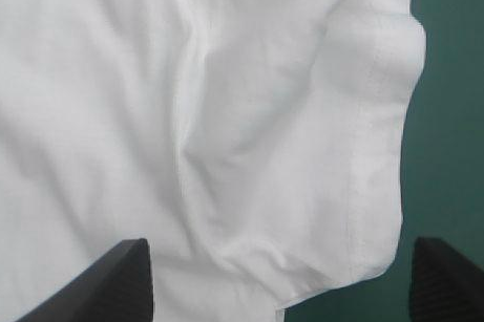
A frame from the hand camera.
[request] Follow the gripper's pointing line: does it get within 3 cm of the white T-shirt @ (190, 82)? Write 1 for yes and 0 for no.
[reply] 0
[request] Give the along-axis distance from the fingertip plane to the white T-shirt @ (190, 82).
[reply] Around 12.2 cm.
